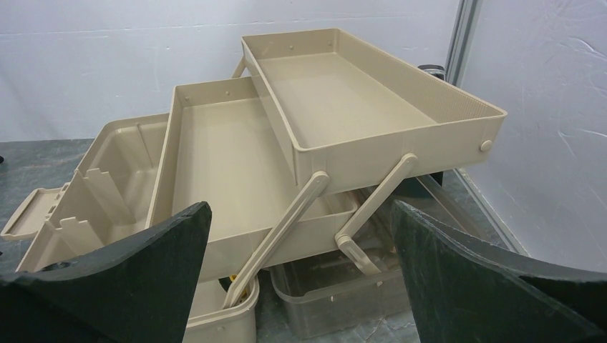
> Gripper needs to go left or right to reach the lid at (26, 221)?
left
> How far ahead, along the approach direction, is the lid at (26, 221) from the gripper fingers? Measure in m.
0.102 meters
